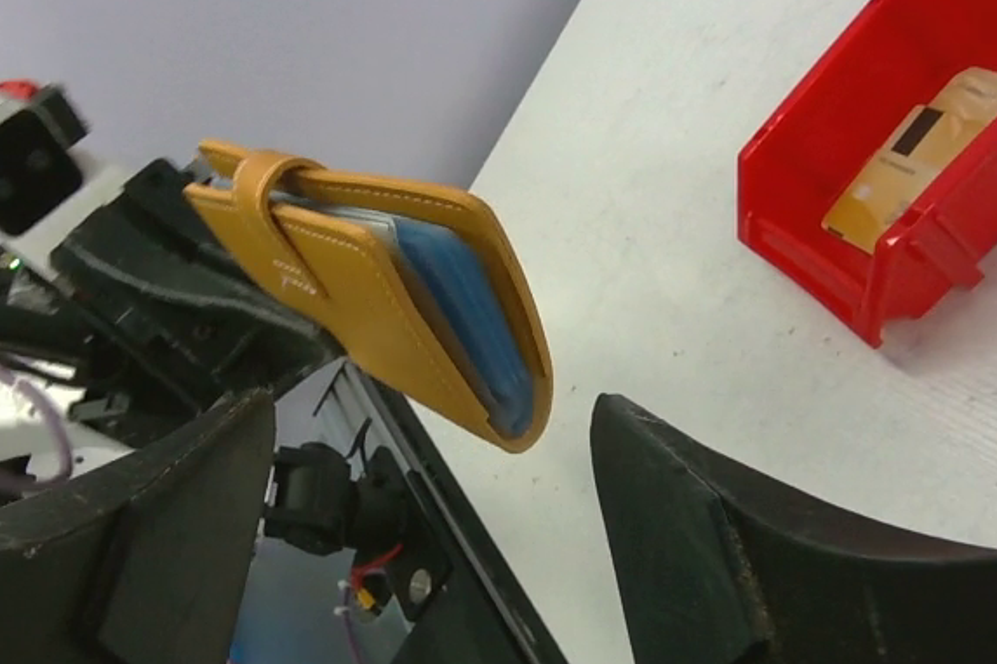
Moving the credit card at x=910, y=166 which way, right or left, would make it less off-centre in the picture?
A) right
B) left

B

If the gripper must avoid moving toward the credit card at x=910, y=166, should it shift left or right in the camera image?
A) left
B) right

A

